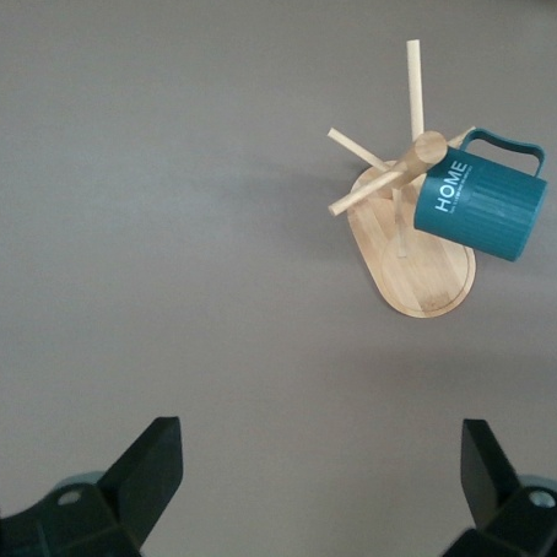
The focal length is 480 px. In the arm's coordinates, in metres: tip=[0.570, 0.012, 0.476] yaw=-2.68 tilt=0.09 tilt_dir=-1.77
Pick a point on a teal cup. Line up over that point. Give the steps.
Teal cup: at (479, 204)
Where the gripper would land: (323, 309)
Gap right in the picture: about 0.130 m
Gap up in the picture: about 0.109 m
Picture right, in the arm's axes = (cos(yaw), sin(yaw)) = (cos(-2.68), sin(-2.68)) = (-0.895, -0.445)
Picture up, in the arm's axes = (-sin(yaw), cos(yaw)) = (0.445, -0.895)
Move = gap right * picture right + gap up * picture up = 0.130 * (-0.895, -0.445) + 0.109 * (0.445, -0.895) = (-0.068, -0.155) m
New position = tip + move = (0.570, 0.012) + (-0.068, -0.155) = (0.502, -0.143) m
Distance to move = sqrt((-0.068)^2 + (-0.155)^2) = 0.169 m
Already lined up (within 0.02 m)? 0.169 >= 0.02, so no
